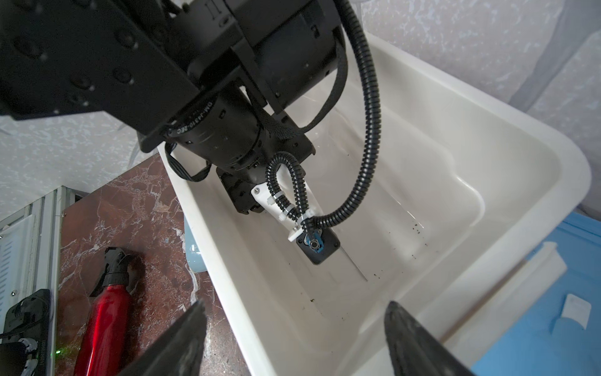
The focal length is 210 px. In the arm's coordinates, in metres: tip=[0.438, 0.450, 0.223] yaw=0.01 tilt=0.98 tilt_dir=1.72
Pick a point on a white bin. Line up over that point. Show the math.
White bin: pixel (483, 176)
Where the gripper would land: (322, 311)
Offset right in the picture ≈ 0.155 m
Offset up in the picture ≈ 0.095 m
Picture right, in the arm's axes = (cos(yaw), sin(yaw)) = (cos(0.01), sin(0.01)) = (1.000, 0.010)
Picture up, in the arm's axes = (-sin(yaw), cos(yaw)) = (-0.010, 1.000)
Move = offset right × picture right + offset up × picture up = 0.155 × (1.000, 0.010) + 0.095 × (-0.010, 1.000) = (0.154, 0.097) m
New position = tip + move = (0.438, 0.450) + (0.154, 0.097) = (0.592, 0.547) m
Distance to move = √(0.154² + 0.097²) = 0.182 m
Lined up already (within 0.02 m)? 0.182 ≥ 0.02, so no
